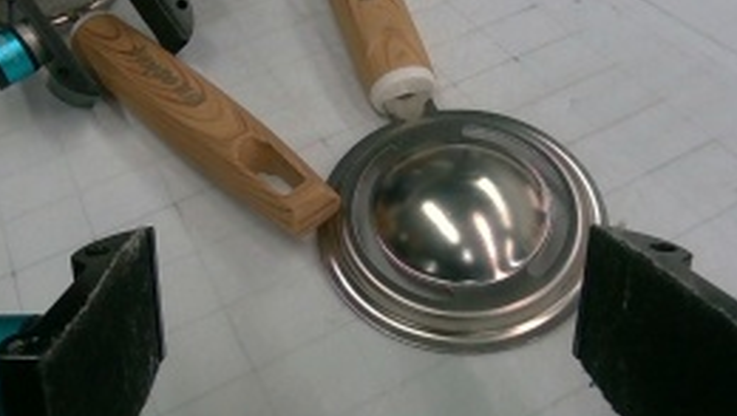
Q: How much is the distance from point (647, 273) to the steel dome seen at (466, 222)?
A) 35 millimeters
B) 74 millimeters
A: B) 74 millimeters
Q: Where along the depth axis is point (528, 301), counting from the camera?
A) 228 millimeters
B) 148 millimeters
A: B) 148 millimeters
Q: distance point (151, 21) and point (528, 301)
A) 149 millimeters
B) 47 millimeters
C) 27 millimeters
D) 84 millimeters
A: A) 149 millimeters
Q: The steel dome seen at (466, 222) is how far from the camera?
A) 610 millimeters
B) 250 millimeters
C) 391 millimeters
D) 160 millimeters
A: D) 160 millimeters
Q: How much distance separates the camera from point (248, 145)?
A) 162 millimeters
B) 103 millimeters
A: A) 162 millimeters
